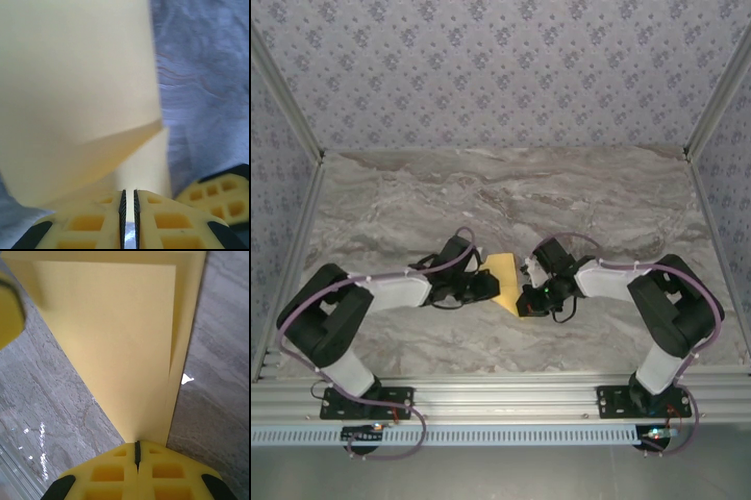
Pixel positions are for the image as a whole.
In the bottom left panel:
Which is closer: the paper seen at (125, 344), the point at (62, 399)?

The paper seen at (125, 344).

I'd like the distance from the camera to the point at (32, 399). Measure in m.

0.159 meters.

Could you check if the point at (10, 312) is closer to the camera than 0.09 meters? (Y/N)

Y.

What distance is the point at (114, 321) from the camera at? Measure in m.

0.078 meters.

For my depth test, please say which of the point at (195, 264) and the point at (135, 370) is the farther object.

The point at (135, 370).

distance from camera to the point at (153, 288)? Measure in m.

0.064 meters.

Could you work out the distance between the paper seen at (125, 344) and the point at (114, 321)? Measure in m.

0.010 meters.

